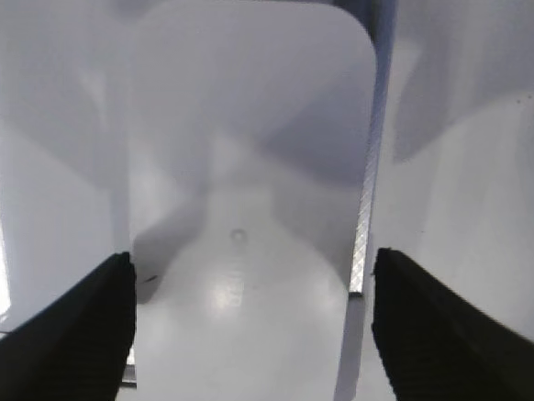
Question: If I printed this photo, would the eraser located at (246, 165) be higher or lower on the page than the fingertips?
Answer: higher

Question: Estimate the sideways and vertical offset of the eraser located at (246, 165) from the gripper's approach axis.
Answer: 0.1 centimeters to the left, then 3.0 centimeters up

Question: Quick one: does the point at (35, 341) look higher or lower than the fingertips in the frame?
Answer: lower

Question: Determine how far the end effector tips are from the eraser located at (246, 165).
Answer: 3.1 centimeters

